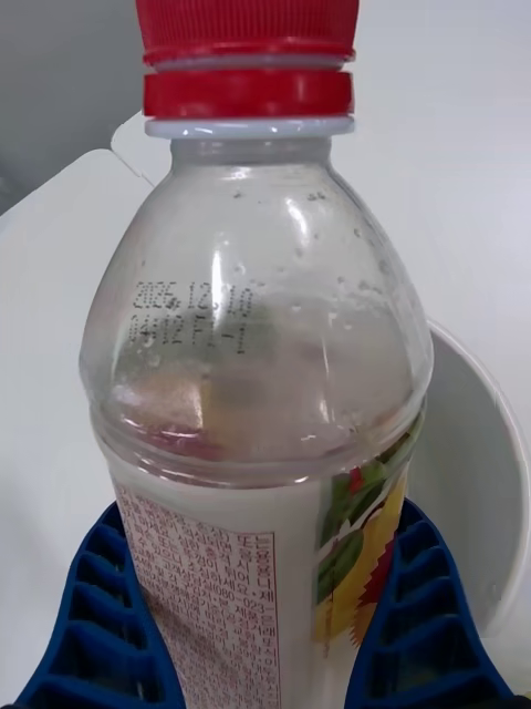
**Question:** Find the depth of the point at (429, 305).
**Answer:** 473 mm

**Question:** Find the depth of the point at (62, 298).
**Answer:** 557 mm

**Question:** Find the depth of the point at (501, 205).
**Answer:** 509 mm

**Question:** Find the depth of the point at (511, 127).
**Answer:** 551 mm

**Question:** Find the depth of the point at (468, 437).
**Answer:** 250 mm

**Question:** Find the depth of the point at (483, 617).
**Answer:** 205 mm

